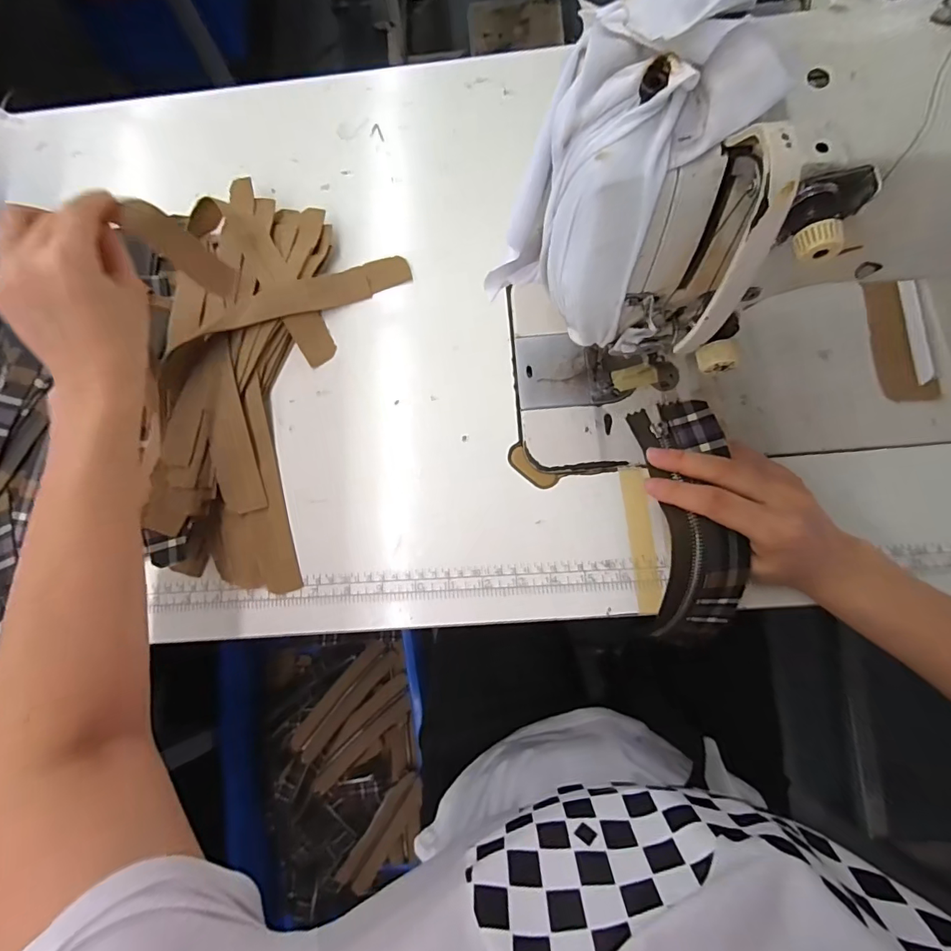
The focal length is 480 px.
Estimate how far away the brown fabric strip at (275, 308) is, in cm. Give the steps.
Endpoints: (168, 336), (410, 272)
Physical size: about 21.4 cm
Size in pixels = sqrt((410 - 168)^2 + (336 - 272)^2) = 250 px
Distance from the camera = focal length * physical size / size in pixels = 480 * 21.4 / 250 = 41.1 cm
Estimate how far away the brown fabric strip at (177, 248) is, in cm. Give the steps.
Endpoints: (119, 203), (236, 289)
Physical size: about 10.8 cm
Size in pixels = sqrt((236 - 119)^2 + (289 - 203)^2) = 145 px
Distance from the camera = focal length * physical size / size in pixels = 480 * 10.8 / 145 = 35.8 cm
